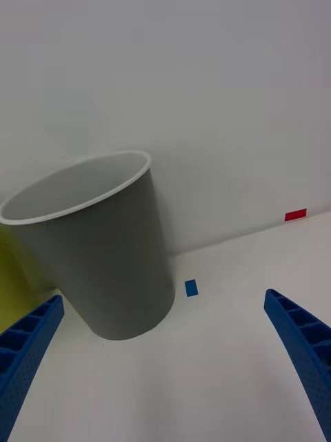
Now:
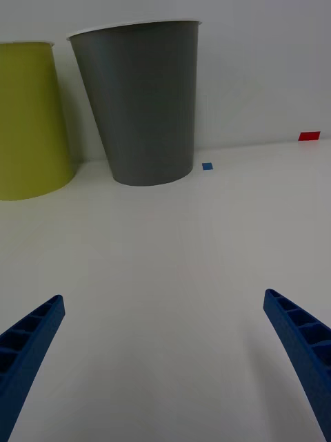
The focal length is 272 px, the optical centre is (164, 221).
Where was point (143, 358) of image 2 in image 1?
out of view
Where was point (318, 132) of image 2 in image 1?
[305, 210]
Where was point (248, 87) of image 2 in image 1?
[220, 184]
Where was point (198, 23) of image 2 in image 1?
[150, 170]
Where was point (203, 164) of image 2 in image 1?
[186, 284]
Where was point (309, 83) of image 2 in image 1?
[284, 167]
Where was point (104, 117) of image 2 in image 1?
[64, 285]
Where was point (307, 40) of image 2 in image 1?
[273, 131]
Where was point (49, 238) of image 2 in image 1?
out of view
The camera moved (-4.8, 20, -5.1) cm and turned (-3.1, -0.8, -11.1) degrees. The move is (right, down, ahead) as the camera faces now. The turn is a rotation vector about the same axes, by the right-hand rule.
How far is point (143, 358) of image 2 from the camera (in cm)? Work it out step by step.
Same point in image 1: out of view, so can't triangulate
Depth by eye ≈ 19.8 cm
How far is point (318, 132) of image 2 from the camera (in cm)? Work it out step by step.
Same point in image 1: (305, 210)
Lens distortion: small
Without the rotation = (305, 210) rotated by (3.1, 0.8, 11.1) degrees = (311, 223)
Shift in y = 223 - 132 = 91 px
Pixels from centre = 223 - 221 = 2 px
Depth = (focal length · move down - pixels from centre · move ahead) / shift = (272 · 20 - 2 · (-5.1)) / 91 = (5440 - (-10.2)) / 91 = 5450.2 / 91 = 59.9 cm
